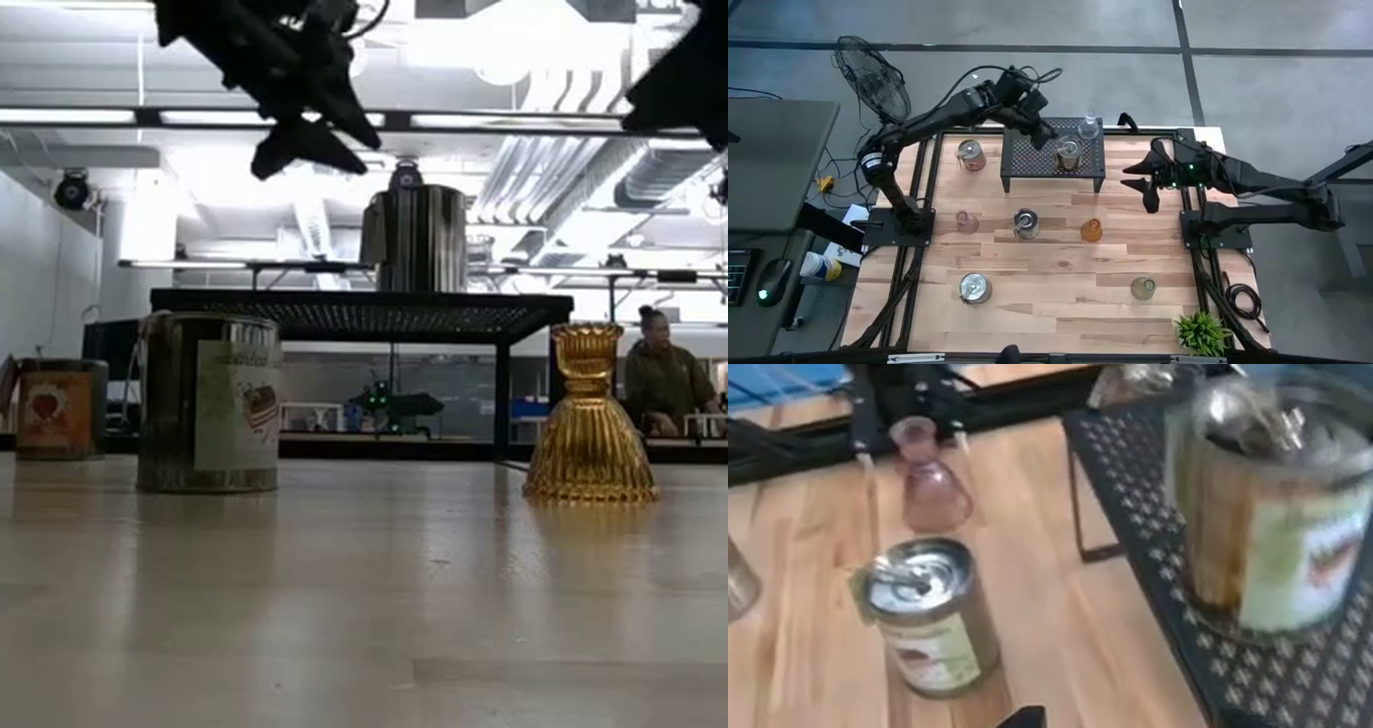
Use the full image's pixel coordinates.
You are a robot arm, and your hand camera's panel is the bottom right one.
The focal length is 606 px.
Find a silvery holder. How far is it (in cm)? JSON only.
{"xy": [1278, 495], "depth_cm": 21.7}
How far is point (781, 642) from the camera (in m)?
0.485
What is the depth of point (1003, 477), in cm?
61.7
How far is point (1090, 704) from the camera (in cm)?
42.0
